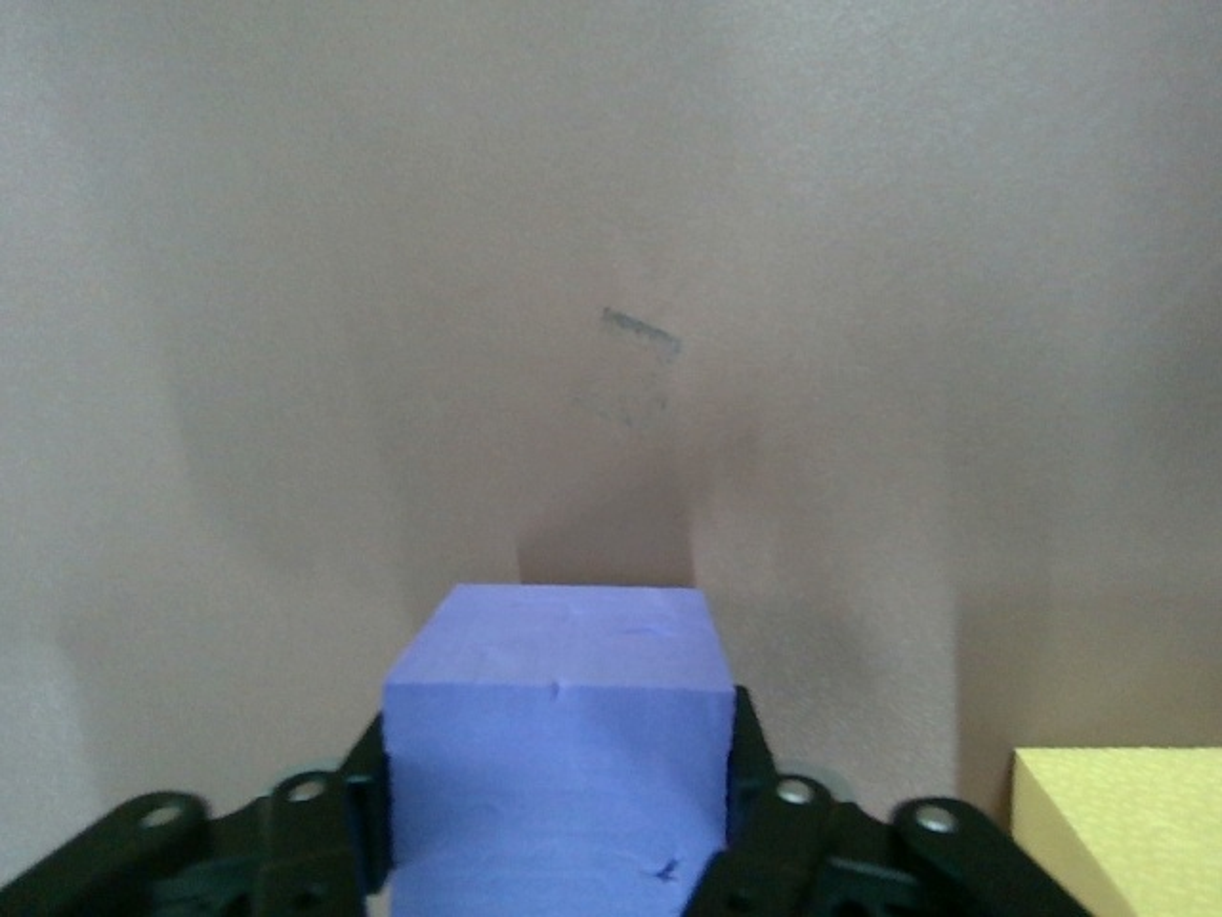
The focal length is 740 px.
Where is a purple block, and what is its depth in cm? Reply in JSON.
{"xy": [558, 717], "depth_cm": 12.3}
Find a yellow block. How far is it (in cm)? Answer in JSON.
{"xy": [1121, 822], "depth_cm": 15.5}
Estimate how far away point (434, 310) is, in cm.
17.8
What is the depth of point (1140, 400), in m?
0.164
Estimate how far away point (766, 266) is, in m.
0.167
